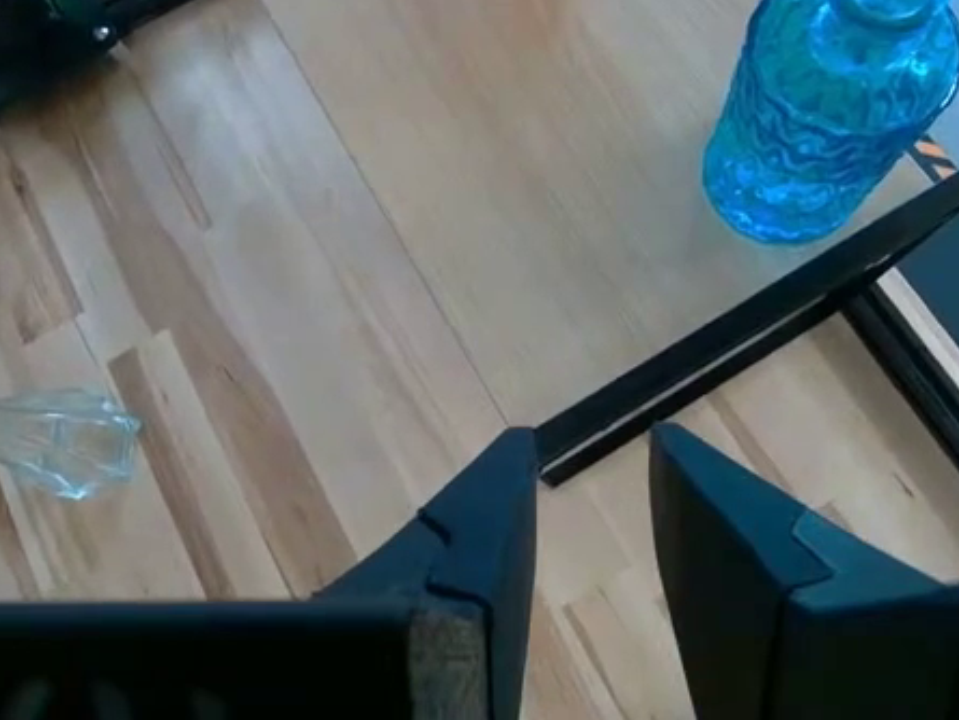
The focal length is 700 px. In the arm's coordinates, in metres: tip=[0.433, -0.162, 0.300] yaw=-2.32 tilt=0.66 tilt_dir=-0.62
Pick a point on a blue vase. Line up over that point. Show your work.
Blue vase: pixel (850, 63)
Going straight down, the gripper lands at: (598, 522)
Gap right in the picture: about 0.072 m
Gap up in the picture: about 0.113 m
Picture right, in the arm's axes = (cos(yaw), sin(yaw)) = (cos(-2.32), sin(-2.32)) = (-0.681, -0.732)
Picture up, in the arm's axes = (-sin(yaw), cos(yaw)) = (0.732, -0.681)
Move = gap right * picture right + gap up * picture up = 0.072 * (-0.681, -0.732) + 0.113 * (0.732, -0.681) = (0.034, -0.130) m
New position = tip + move = (0.433, -0.162) + (0.034, -0.130) = (0.467, -0.292) m
Length of the move = sqrt(0.034^2 + (-0.130)^2) = 0.134 m
Lined up already (within 0.02 m)? 0.134 >= 0.02, so no
